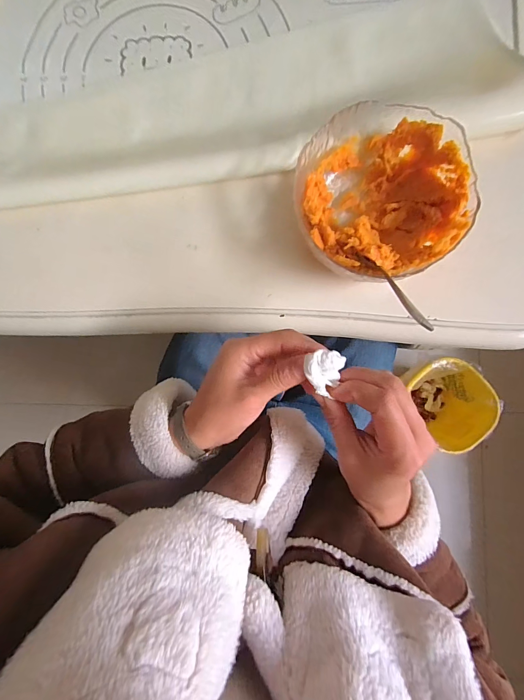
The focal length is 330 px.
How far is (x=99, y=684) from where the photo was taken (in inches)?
5.01

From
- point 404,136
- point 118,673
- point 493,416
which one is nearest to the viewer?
point 118,673

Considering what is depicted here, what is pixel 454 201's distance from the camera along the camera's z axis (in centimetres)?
29.6

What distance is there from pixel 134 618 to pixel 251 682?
109 millimetres

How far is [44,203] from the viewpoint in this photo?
361mm

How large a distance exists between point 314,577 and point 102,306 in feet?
1.075

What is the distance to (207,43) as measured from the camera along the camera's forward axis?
1.205ft

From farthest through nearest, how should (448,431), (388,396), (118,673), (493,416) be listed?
1. (448,431)
2. (493,416)
3. (388,396)
4. (118,673)

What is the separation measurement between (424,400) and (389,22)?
88.7 cm

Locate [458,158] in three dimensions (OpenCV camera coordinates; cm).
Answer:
(17.3, -16.9, 28.9)

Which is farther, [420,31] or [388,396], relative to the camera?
[420,31]

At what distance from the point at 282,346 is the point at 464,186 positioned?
0.717ft

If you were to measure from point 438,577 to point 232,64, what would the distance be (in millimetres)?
565

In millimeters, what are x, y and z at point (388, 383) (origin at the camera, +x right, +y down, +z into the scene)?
(90, 24, 232)

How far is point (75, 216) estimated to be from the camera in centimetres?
36.0

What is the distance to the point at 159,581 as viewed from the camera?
6.60 inches

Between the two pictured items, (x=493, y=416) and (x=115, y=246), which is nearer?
(x=115, y=246)

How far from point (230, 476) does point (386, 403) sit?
0.131 meters

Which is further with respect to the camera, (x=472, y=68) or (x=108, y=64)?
(x=108, y=64)

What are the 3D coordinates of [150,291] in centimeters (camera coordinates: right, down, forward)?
(-12.3, -6.4, 35.9)

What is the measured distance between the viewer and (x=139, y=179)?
36.3cm

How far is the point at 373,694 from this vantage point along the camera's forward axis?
16.8cm

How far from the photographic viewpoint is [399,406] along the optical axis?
228 millimetres
